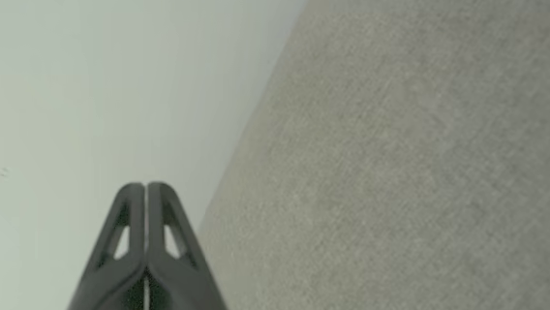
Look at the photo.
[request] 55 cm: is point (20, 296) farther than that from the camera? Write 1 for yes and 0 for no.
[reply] 1
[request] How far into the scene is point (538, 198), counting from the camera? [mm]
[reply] 179 mm
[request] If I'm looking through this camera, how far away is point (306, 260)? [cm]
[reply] 28.8 cm
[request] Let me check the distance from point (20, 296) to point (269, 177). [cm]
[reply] 61.2 cm
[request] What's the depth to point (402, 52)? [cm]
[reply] 25.9 cm
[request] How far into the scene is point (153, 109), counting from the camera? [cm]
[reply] 63.7 cm
